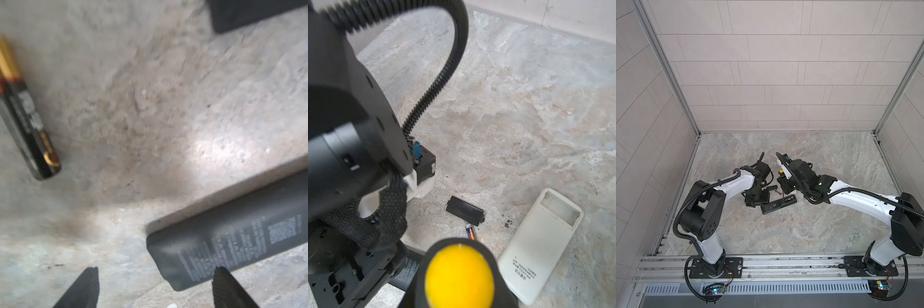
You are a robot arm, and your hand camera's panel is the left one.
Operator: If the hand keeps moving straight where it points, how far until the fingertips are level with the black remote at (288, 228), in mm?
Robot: ~14 mm.
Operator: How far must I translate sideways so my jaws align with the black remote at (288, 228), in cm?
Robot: Right: 6 cm.
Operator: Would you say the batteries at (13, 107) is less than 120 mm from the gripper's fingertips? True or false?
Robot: True.
